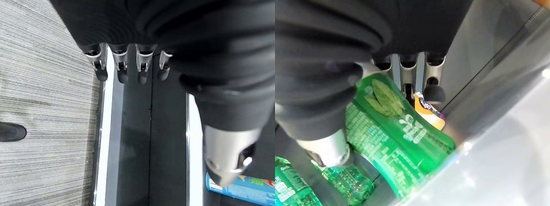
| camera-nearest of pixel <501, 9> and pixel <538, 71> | pixel <538, 71> |
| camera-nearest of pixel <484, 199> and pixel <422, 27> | pixel <422, 27> |
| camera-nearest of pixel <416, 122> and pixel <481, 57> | pixel <416, 122> |
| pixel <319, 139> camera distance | 0.065 metres |
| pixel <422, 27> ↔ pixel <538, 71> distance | 0.074 metres |
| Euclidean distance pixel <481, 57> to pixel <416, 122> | 0.307 metres |
